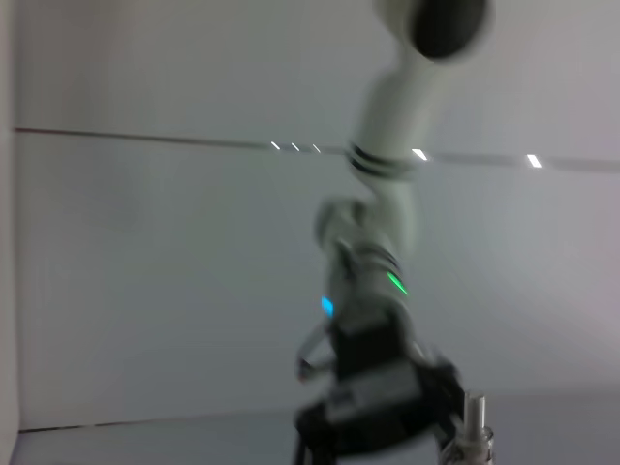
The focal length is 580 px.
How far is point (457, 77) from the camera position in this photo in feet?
2.514

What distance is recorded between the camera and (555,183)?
0.855 m

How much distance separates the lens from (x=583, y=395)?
1.015m

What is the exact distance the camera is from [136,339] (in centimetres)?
78.9

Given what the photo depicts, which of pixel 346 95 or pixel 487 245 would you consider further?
pixel 487 245

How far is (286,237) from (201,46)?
26.4 centimetres

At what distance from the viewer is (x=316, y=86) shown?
731mm

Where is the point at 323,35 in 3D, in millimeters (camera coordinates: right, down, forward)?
(8, -240, 712)

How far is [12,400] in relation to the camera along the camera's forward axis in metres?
0.724

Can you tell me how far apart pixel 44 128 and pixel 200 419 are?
0.448 metres

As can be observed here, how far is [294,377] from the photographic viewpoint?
866 mm

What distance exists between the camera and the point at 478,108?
786mm

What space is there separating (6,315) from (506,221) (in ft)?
2.177

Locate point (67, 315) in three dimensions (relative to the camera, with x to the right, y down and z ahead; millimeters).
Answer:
(-319, 104, 757)

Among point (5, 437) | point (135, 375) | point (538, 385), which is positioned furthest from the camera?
point (538, 385)

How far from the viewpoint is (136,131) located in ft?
2.317

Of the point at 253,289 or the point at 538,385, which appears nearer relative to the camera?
the point at 253,289

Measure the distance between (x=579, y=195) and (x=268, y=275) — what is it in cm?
47.2

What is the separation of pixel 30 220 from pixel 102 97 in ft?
0.569

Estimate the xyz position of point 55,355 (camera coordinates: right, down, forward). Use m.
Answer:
(-0.339, 0.157, 0.769)

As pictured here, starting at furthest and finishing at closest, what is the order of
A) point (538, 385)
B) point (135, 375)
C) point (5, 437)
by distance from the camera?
point (538, 385)
point (135, 375)
point (5, 437)

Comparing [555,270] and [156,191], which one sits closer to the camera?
[156,191]

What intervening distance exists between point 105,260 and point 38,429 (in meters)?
0.256
